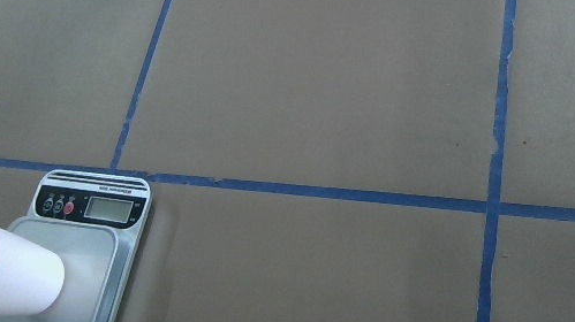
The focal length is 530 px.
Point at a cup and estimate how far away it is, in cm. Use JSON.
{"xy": [17, 274], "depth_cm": 43.2}
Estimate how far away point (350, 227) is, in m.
0.458
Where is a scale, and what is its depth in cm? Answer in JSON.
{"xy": [86, 216], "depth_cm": 52.5}
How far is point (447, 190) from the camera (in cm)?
44.5
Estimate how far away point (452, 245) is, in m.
0.426
